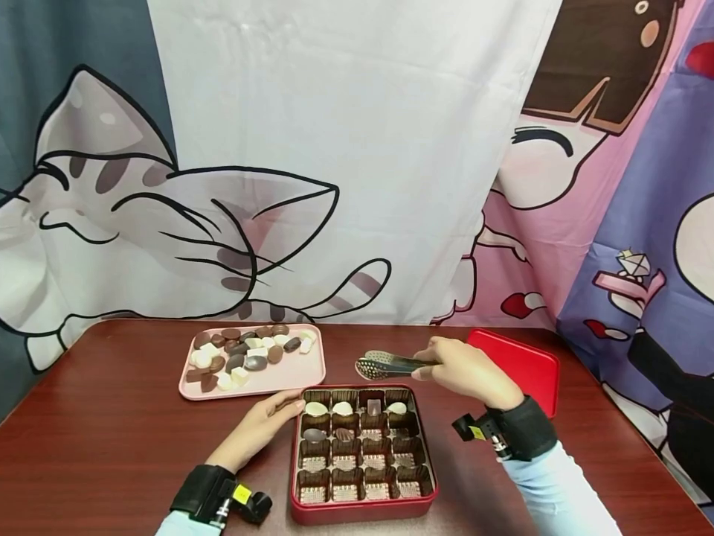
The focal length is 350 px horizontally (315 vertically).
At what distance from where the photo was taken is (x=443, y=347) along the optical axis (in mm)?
423

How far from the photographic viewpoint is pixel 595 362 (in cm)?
72.9

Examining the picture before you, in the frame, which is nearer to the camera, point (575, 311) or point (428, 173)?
point (428, 173)

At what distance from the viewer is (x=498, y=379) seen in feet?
1.245

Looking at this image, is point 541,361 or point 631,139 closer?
point 631,139

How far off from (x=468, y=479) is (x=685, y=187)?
0.566 metres

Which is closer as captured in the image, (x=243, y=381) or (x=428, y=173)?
(x=428, y=173)

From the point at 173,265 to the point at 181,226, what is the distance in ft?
0.336

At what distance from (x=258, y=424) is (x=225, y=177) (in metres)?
0.403

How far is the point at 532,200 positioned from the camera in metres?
0.577

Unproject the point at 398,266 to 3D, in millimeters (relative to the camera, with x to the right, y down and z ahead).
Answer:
(80, -4, 671)

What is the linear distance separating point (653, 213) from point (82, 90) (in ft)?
2.758

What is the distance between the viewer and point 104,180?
54.0 cm

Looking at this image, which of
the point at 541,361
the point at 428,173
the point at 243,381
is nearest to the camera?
the point at 428,173

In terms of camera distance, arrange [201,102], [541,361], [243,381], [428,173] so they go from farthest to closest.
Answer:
1. [541,361]
2. [243,381]
3. [428,173]
4. [201,102]

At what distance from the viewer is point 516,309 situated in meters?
0.793

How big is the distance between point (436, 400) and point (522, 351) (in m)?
0.258

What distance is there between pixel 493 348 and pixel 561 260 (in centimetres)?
24.7

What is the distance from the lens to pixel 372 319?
0.782 m

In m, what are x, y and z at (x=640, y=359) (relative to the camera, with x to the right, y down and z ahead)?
(0.474, 0.171, 0.573)

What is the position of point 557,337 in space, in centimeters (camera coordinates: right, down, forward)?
(46.1, 17.9, 79.8)

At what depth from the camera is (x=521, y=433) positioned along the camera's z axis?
1.135ft

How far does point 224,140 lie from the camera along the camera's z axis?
0.519 meters
